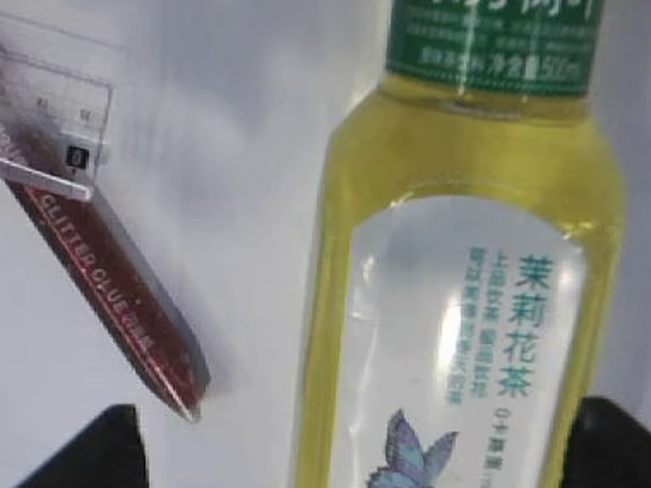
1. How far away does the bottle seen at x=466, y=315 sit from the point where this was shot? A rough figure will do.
Looks like 15 cm.
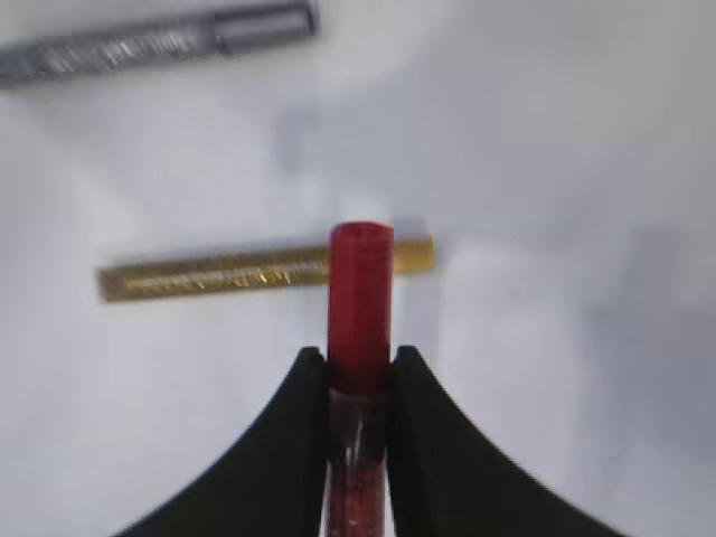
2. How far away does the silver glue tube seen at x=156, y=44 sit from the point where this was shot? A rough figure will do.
Looks like 18 cm.
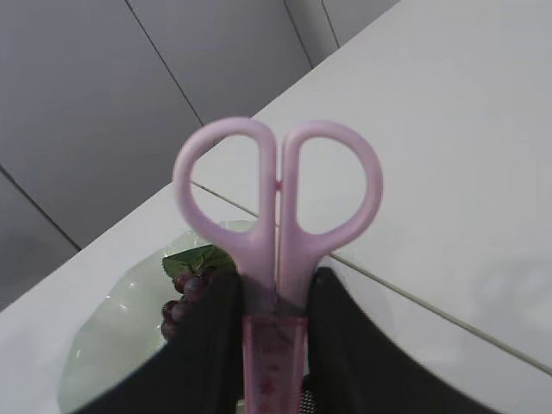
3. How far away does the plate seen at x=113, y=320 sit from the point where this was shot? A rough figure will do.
Looks like 41 cm.
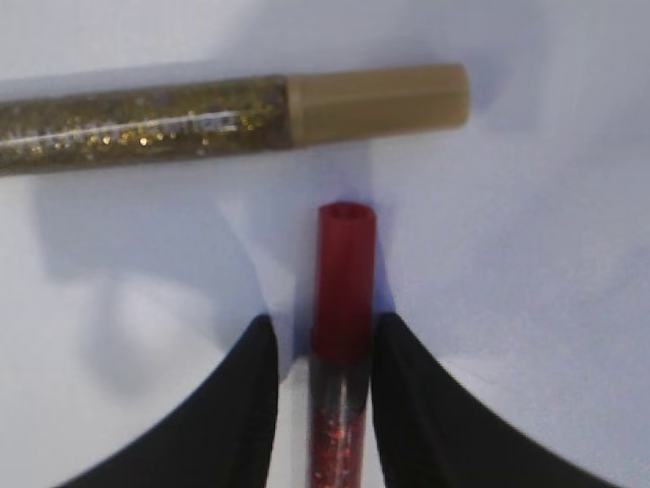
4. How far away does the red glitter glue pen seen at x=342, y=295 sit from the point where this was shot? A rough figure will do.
Looks like 10 cm.
